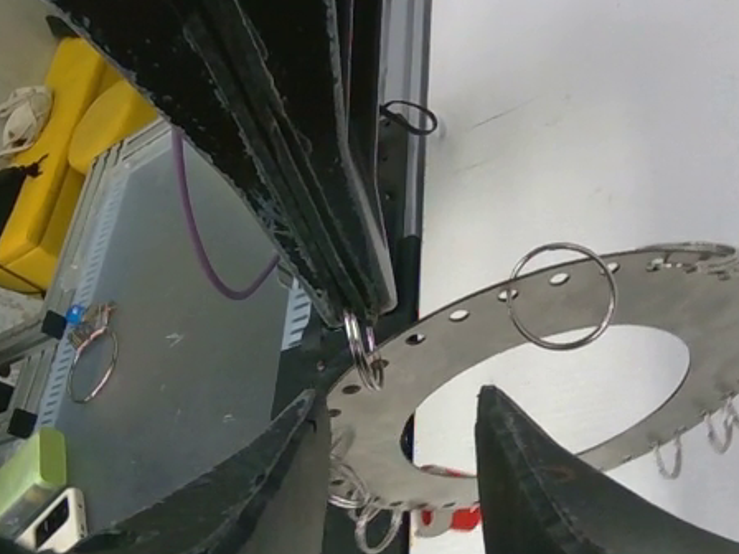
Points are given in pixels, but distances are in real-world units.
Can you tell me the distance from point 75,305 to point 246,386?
0.372m

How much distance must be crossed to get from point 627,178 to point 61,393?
62.7cm

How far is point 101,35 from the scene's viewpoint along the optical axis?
0.108m

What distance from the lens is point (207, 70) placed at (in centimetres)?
11.4

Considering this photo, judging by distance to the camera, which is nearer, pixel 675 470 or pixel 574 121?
pixel 675 470

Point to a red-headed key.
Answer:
(462, 518)

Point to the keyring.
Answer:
[612,294]

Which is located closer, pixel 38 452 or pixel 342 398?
pixel 342 398

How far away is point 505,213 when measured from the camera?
19.61 inches

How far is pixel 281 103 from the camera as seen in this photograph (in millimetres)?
118

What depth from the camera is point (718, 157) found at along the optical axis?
41.2cm

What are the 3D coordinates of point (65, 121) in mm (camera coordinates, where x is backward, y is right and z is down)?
(-2524, -1038, -529)

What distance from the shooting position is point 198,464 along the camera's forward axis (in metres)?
0.578

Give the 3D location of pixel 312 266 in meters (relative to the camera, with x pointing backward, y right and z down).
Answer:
(-0.138, -0.011, -0.002)

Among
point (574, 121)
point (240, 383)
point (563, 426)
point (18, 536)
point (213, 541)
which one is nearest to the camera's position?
point (213, 541)

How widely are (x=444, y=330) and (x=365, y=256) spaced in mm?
28

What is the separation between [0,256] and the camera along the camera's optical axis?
2.321 m

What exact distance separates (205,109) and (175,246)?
0.684 m

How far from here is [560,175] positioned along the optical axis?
0.483 metres
